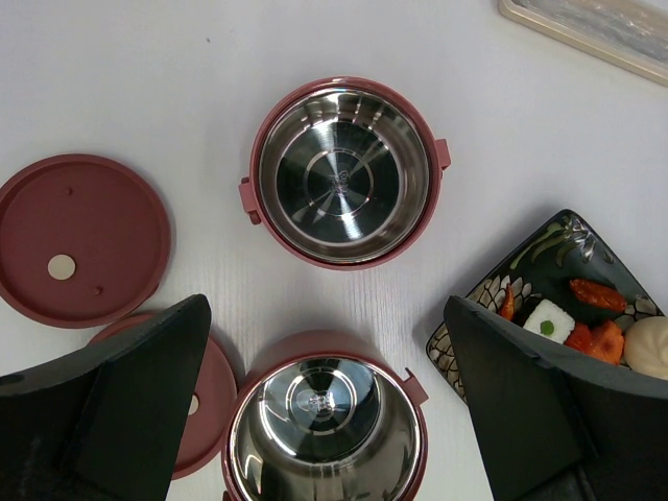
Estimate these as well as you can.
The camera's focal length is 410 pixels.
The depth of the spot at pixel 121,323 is 0.346 m.
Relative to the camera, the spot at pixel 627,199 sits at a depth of 0.394 m.
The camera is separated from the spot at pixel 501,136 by 0.379 m.
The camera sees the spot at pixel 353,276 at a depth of 0.371 m.
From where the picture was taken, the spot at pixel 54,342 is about 0.348 m away.
